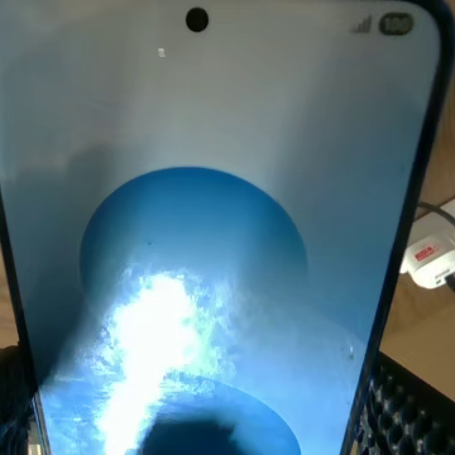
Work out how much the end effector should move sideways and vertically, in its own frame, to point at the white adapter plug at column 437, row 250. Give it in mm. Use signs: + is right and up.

+231, -121

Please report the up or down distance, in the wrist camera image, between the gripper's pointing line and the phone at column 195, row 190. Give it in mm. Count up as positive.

+47

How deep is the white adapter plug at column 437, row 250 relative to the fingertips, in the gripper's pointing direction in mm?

274

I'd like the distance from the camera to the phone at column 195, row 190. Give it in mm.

71

